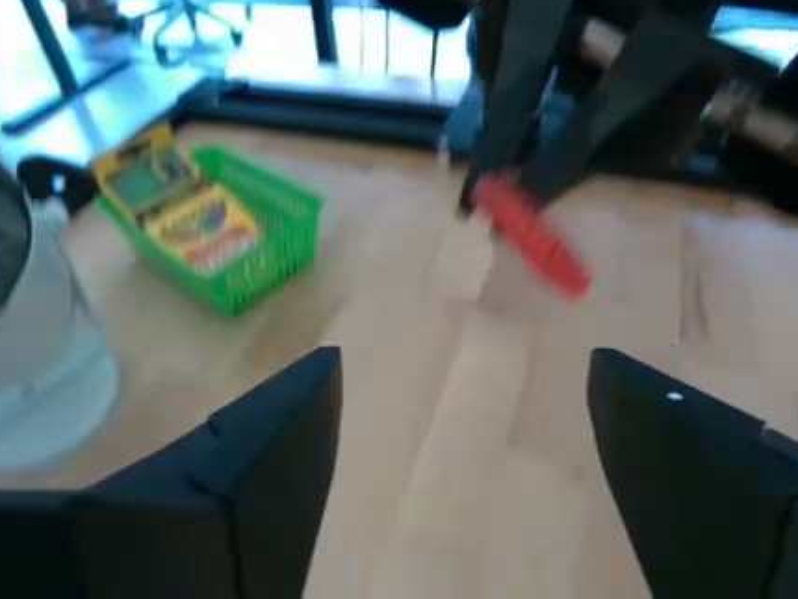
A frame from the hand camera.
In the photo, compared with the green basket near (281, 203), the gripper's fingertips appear lower.
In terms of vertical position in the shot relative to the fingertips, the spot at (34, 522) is further down.
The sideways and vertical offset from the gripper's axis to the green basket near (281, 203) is 113 mm to the left and 58 mm down.
